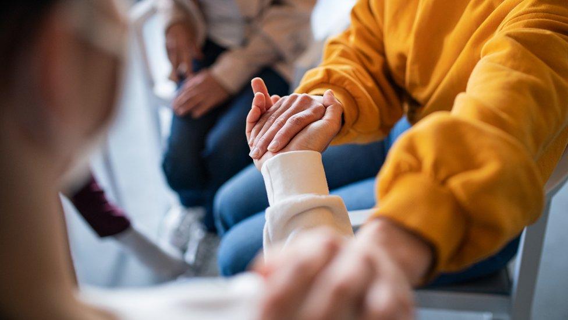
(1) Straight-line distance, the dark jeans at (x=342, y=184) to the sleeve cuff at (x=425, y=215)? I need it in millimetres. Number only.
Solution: 540
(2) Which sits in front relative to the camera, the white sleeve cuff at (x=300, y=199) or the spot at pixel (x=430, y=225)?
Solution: spot at pixel (x=430, y=225)
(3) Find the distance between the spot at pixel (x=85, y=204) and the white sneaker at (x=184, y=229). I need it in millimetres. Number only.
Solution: 336
